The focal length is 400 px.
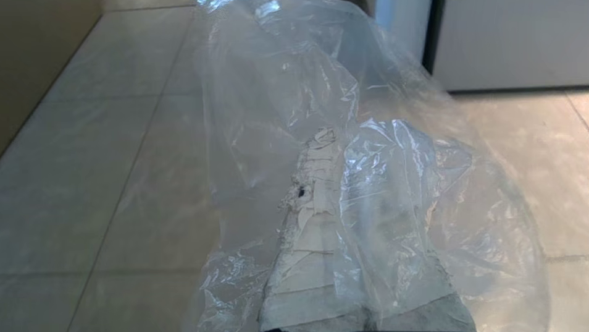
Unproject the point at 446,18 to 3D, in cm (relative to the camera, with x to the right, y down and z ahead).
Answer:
(38.0, -36.7, 98.4)

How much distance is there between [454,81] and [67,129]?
114.6 cm

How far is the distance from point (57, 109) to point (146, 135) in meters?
0.359

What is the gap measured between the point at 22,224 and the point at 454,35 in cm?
117.3

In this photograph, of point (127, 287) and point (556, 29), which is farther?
point (556, 29)

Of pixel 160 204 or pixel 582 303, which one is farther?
pixel 160 204

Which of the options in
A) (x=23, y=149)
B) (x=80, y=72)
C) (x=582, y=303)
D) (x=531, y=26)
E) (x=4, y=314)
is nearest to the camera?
(x=582, y=303)

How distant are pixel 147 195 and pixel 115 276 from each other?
220mm

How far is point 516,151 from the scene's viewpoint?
3.278ft

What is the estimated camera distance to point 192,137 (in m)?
1.146

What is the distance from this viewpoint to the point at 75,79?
1406 millimetres

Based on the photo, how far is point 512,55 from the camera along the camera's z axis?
3.462ft

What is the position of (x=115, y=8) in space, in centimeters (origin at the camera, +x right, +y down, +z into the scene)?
(-77.8, -68.1, 176.0)

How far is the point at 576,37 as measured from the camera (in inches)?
39.76

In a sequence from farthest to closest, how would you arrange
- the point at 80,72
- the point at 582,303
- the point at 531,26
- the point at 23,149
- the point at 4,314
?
the point at 80,72
the point at 23,149
the point at 531,26
the point at 4,314
the point at 582,303

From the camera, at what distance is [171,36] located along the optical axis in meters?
1.549

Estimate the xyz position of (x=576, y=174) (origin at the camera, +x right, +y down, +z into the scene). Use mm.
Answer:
(678, 19, 933)

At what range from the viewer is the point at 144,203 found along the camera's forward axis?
1001 mm

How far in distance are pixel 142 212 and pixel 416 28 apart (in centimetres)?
84.3

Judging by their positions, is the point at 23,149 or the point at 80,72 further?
the point at 80,72

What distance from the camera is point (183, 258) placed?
882mm

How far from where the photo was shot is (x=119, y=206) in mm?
998

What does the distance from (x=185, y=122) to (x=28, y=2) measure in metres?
0.658
